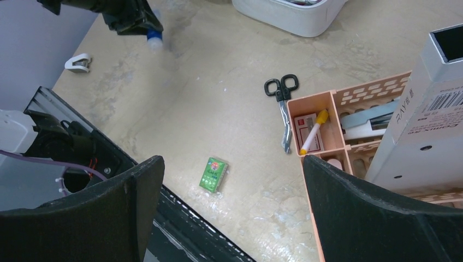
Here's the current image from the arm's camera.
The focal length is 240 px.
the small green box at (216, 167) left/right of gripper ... left
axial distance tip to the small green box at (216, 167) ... 5.7 in
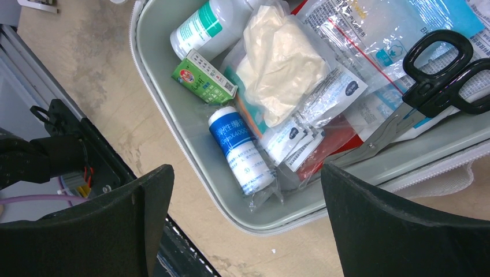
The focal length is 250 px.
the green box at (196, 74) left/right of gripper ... left
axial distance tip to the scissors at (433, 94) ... 1.9 in
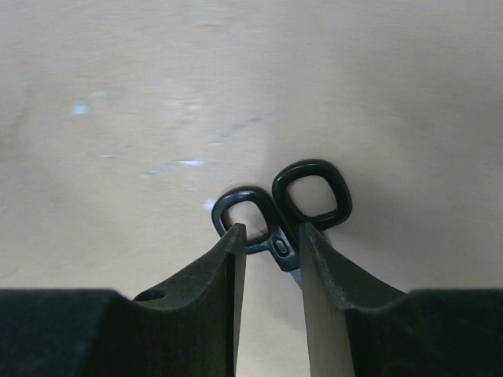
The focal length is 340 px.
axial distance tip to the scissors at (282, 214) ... 0.3 in
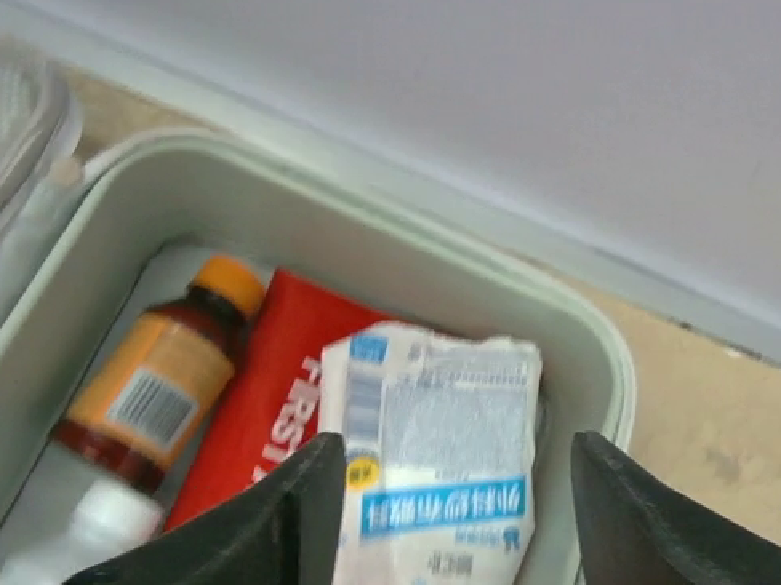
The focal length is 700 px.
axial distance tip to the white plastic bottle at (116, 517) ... 1.4 in
